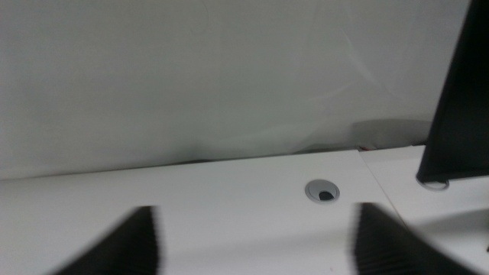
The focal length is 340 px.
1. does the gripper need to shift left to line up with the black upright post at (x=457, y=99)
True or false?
false
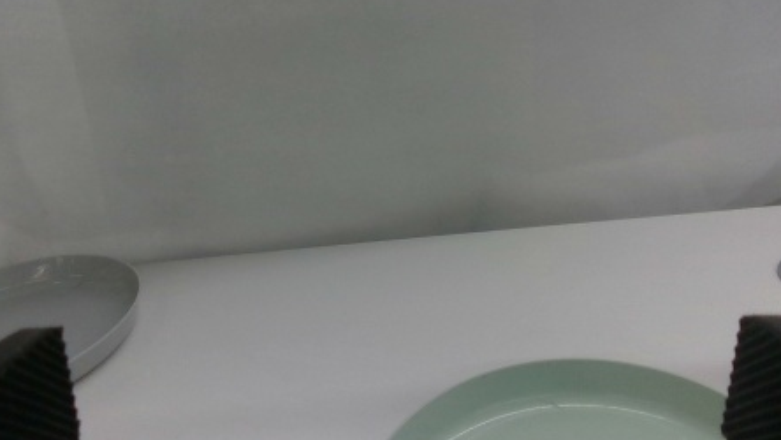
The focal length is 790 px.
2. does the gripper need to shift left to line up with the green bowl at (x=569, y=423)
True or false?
false
